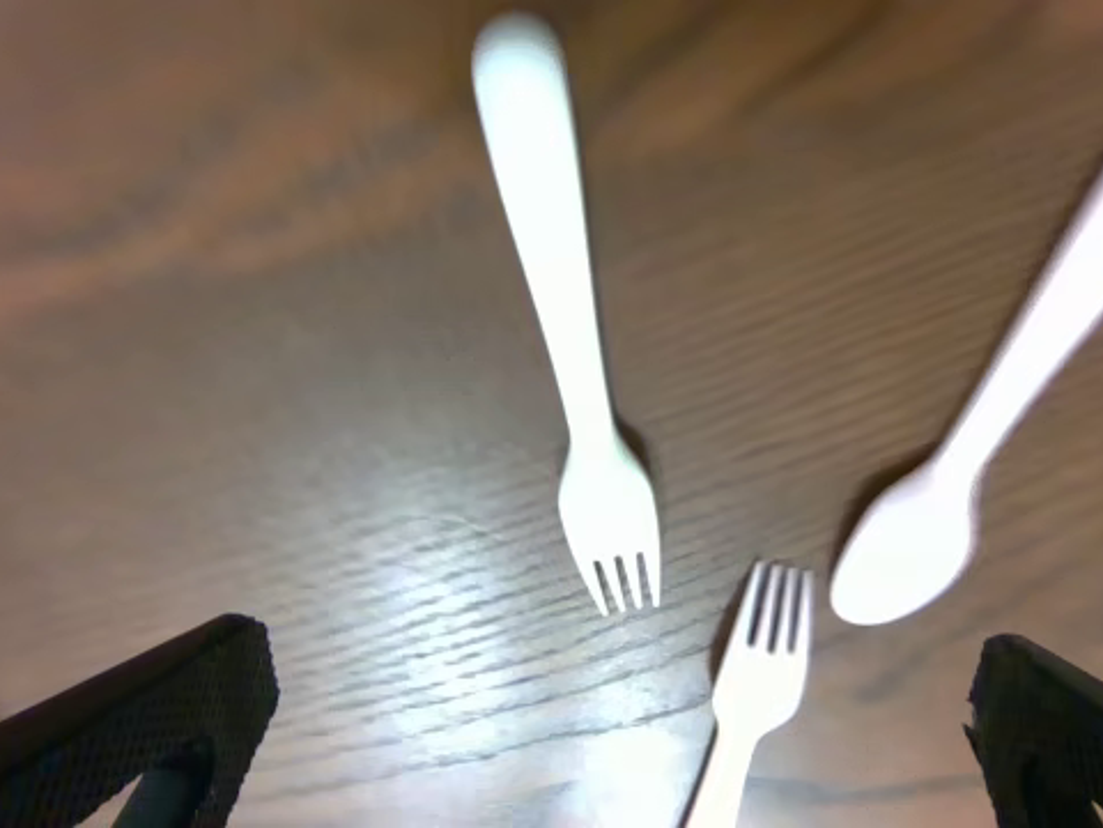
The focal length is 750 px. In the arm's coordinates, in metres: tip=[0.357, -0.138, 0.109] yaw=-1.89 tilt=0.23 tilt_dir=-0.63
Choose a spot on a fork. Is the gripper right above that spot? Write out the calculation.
Fork: at (764, 668)
Spot straight below the gripper: (589, 452)
Gap right in the image ≈ 0.054 m
Gap up in the image ≈ -0.070 m
Image right, in the arm's axes = (cos(yaw), sin(yaw)) = (cos(-1.89), sin(-1.89)) = (-0.314, -0.949)
Image up, in the arm's axes = (-sin(yaw), cos(yaw)) = (0.949, -0.314)
Move = gap right × image right + gap up × image up = 0.054 × (-0.314, -0.949) + (-0.070) × (0.949, -0.314) = (-0.083, -0.029) m
New position = tip + move = (0.357, -0.138) + (-0.083, -0.029) = (0.274, -0.167) m
Length of the move = √((-0.083)² + (-0.029)²) = 0.088 m
Lined up (within 0.02 m)? 0.088 ≥ 0.02, so no
